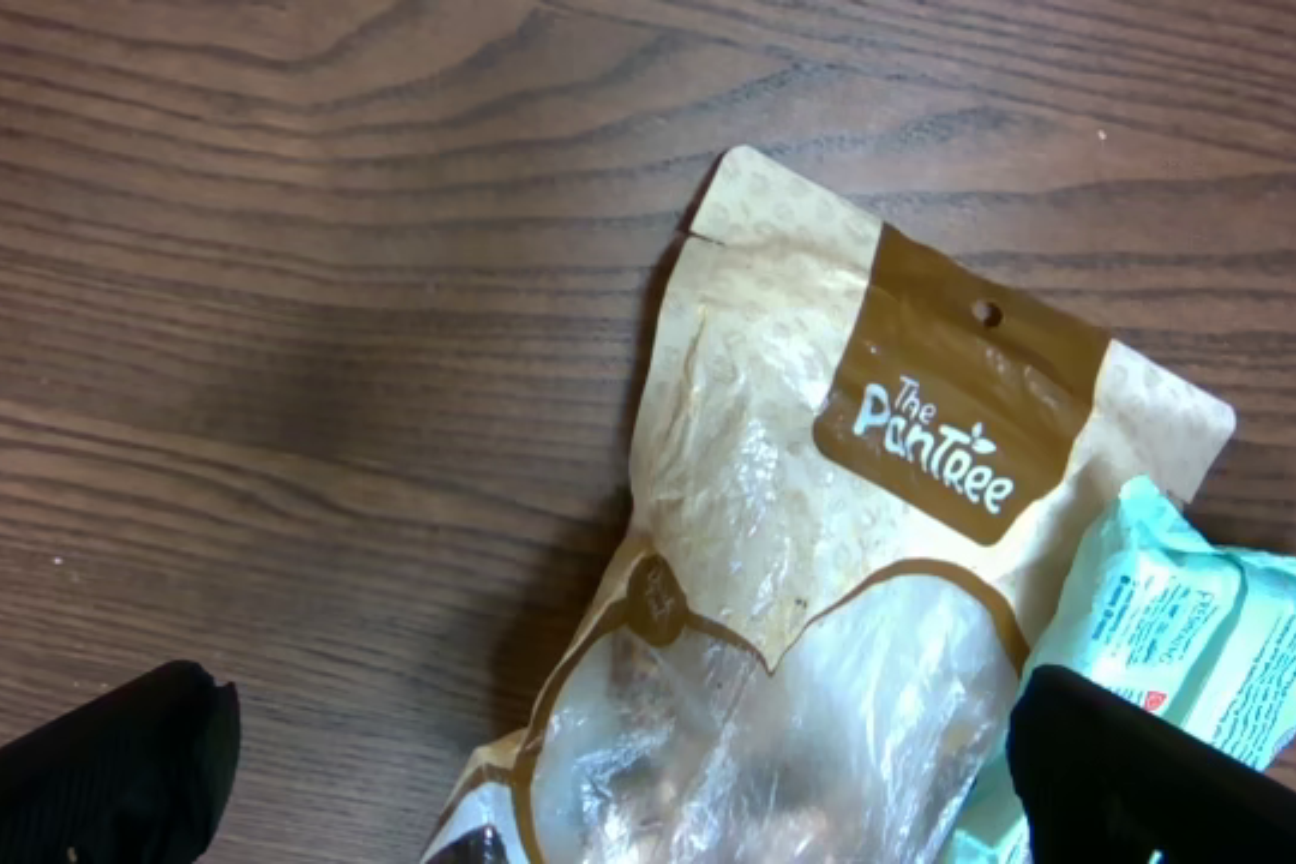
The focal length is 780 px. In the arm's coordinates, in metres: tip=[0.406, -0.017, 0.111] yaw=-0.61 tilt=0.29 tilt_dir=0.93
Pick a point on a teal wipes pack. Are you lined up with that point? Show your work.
Teal wipes pack: at (1208, 627)
Spot straight below the gripper: (588, 487)
Error right in the image ≈ 0.145 m
Error up in the image ≈ -0.024 m
Image right, in the arm's axes = (cos(yaw), sin(yaw)) = (cos(-0.61), sin(-0.61)) = (0.820, -0.573)
Image up, in the arm's axes = (-sin(yaw), cos(yaw)) = (0.573, 0.820)
Move = error right × image right + error up × image up = 0.145 × (0.820, -0.573) + (-0.024) × (0.573, 0.820) = (0.105, -0.103) m
Goal = tip + move = (0.406, -0.017) + (0.105, -0.103) = (0.511, -0.120) m
Distance to move = √(0.105² + (-0.103)²) = 0.147 m
Lined up (within 0.02 m)? 0.147 ≥ 0.02, so no
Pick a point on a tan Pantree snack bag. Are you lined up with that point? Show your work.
Tan Pantree snack bag: at (898, 423)
Spot straight below the gripper: (588, 487)
Error right in the image ≈ 0.072 m
Error up in the image ≈ 0.022 m
Image right, in the arm's axes = (cos(yaw), sin(yaw)) = (cos(-0.61), sin(-0.61)) = (0.820, -0.573)
Image up, in the arm's axes = (-sin(yaw), cos(yaw)) = (0.573, 0.820)
Move = error right × image right + error up × image up = 0.072 × (0.820, -0.573) + 0.022 × (0.573, 0.820) = (0.072, -0.023) m
Goal = tip + move = (0.406, -0.017) + (0.072, -0.023) = (0.478, -0.040) m
Distance to move = √(0.072² + (-0.023)²) = 0.076 m
Lined up (within 0.02 m)? 0.076 ≥ 0.02, so no
